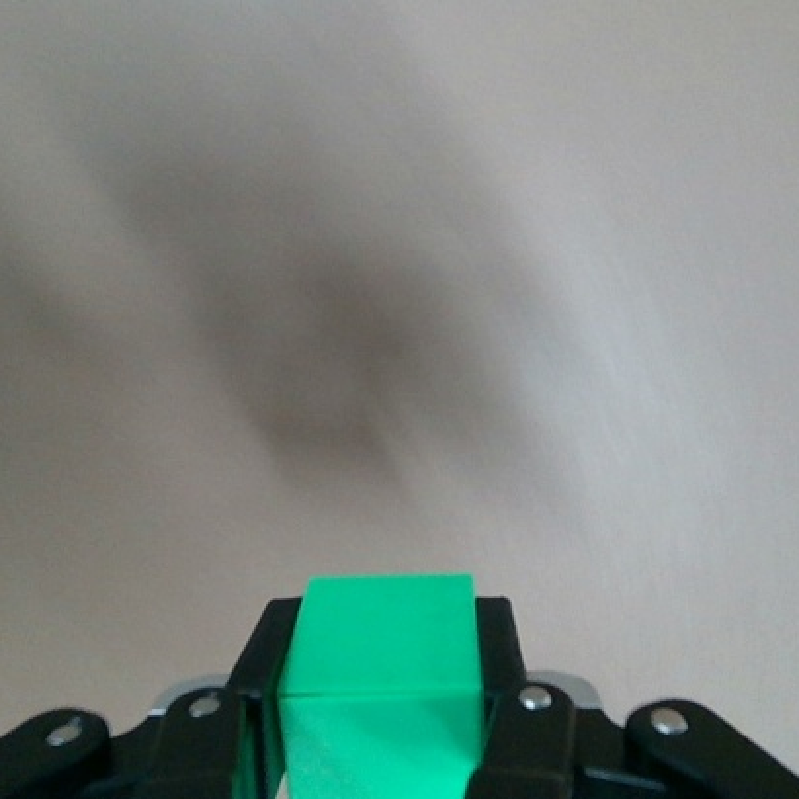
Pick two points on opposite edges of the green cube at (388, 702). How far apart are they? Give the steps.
Real size ≈ 3.3 cm
Edges: (280, 702), (481, 702)
Apparent size = 481 - 280 = 201 px
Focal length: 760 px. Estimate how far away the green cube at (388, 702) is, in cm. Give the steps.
Distance from the camera = focal length × real size / apparent size = 760 × 3.3 / 201 = 12.5 cm
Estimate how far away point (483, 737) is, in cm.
12.4
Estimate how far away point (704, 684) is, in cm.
26.3
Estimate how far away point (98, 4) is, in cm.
25.0
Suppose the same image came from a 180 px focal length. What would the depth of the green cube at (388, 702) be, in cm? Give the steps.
Distance from the camera = focal length × real size / apparent size = 180 × 3.3 / 201 = 3.0 cm
